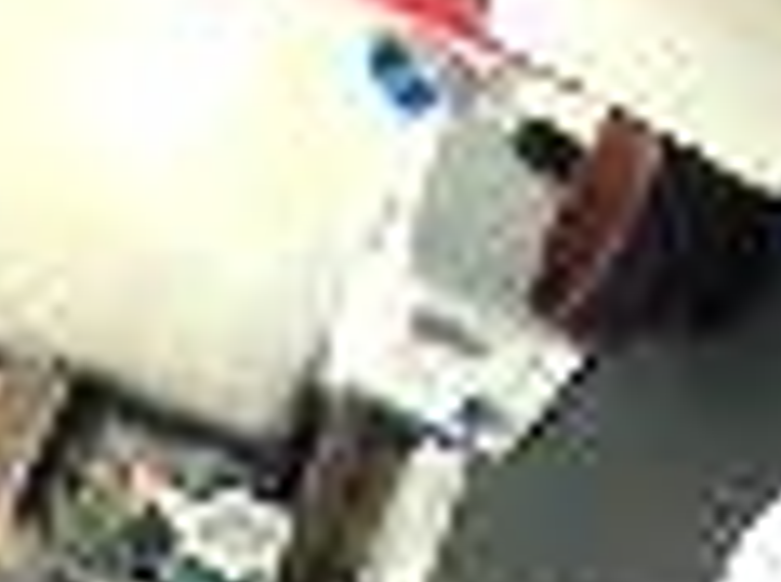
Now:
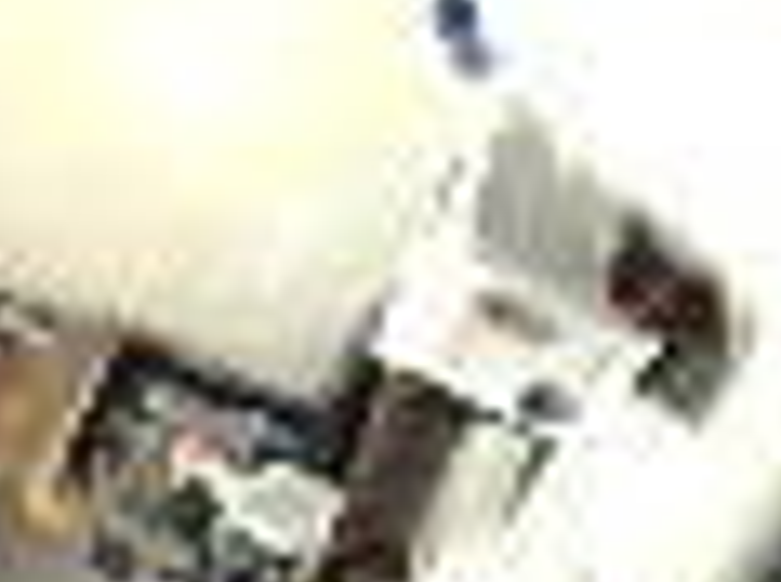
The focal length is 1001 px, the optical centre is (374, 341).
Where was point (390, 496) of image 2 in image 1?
[339, 523]
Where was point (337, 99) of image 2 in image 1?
[281, 133]
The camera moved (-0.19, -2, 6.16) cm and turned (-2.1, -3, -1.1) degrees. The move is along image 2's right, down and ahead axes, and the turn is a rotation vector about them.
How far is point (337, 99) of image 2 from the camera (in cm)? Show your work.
Same point in image 1: (281, 133)
Lens distortion: small
Without the rotation = (281, 133) rotated by (2.1, 3, 1.1) degrees = (337, 94)
Parallax in y = 94 − 99 = -5 px, too small to triangulate
Depth by eye ≈ 126.3 cm
